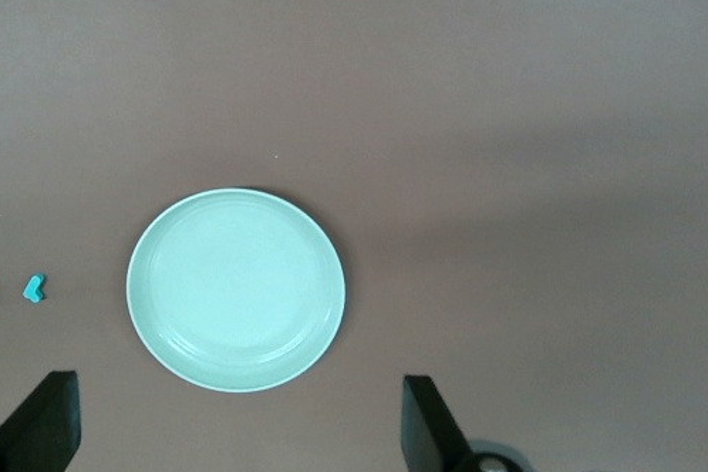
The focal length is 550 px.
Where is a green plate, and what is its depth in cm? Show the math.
Position in the image: (238, 290)
Endpoints: (160, 214), (312, 366)
Size in the image = sqrt((312 - 160)^2 + (366 - 214)^2) = 215 px
True size: about 19.9 cm
Distance from the camera = focal length * true size / size in the image = 550 * 19.9 / 215 = 50.9 cm
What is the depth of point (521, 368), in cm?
53.3
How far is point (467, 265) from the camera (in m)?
0.51
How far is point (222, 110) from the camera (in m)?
0.49
